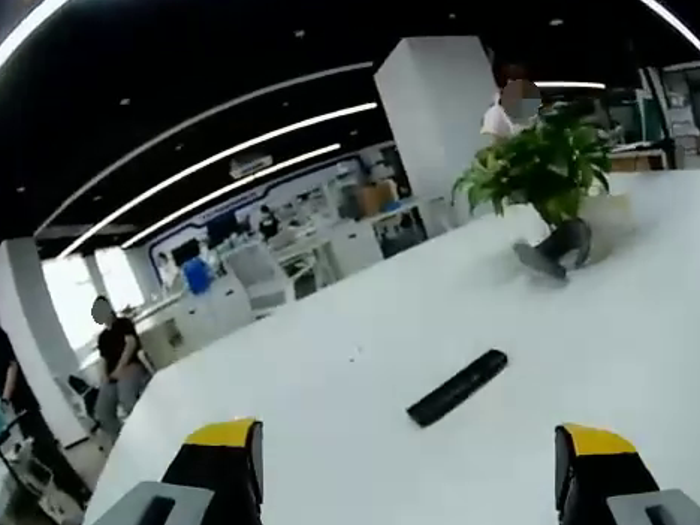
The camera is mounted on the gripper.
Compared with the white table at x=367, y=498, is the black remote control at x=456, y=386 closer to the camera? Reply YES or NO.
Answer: NO
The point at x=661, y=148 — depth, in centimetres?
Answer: around 89 cm
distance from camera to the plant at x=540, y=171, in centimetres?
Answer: around 51 cm
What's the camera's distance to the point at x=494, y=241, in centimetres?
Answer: around 85 cm
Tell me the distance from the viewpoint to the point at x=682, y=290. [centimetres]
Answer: around 26 cm
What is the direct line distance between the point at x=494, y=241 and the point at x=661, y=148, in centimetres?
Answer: around 118 cm
